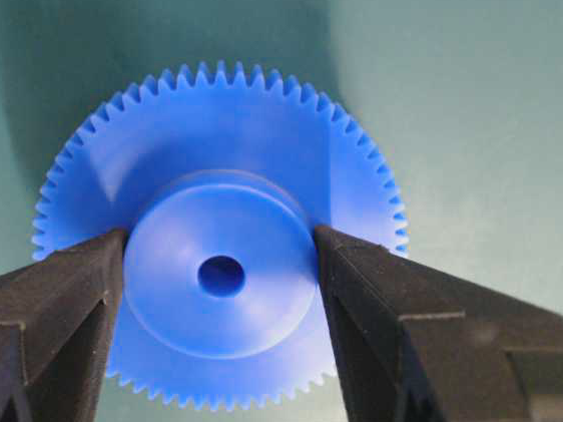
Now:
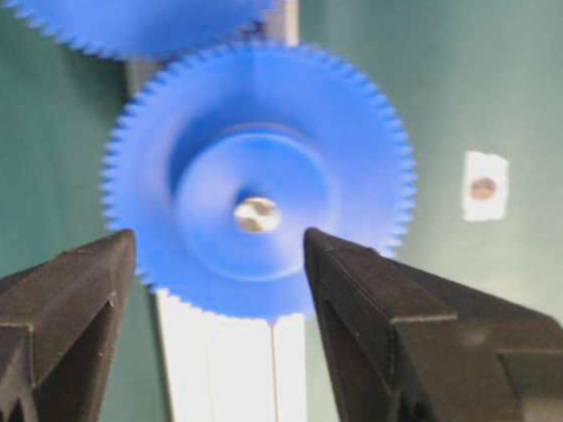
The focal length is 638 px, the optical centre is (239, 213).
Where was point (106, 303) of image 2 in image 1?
on the gripper
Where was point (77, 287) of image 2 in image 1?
on the gripper
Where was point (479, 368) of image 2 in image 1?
on the gripper
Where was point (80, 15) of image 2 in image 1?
out of view
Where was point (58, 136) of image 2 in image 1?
out of view
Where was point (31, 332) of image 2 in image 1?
on the gripper
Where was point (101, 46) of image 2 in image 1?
out of view
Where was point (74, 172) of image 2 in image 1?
out of view
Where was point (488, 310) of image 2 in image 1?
on the gripper
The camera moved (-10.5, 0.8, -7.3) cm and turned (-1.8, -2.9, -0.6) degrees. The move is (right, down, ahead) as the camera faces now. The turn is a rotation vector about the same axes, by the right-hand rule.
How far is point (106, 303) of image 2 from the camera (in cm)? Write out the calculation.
Same point in image 1: it moves with the camera, so can't triangulate
Depth by eye: about 14.6 cm
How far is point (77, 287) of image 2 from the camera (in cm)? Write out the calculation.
Same point in image 1: it moves with the camera, so can't triangulate
Depth by eye: about 12.5 cm
